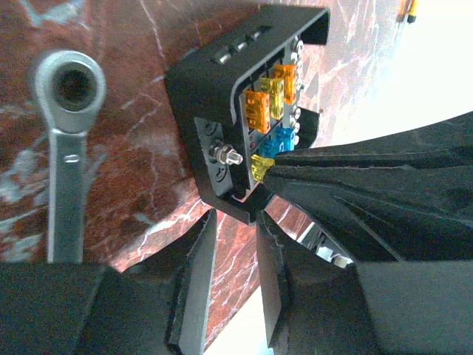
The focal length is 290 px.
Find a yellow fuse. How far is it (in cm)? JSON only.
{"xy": [259, 167], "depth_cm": 14.4}
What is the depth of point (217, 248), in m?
0.206
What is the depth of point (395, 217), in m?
0.108
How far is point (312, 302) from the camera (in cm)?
4.8
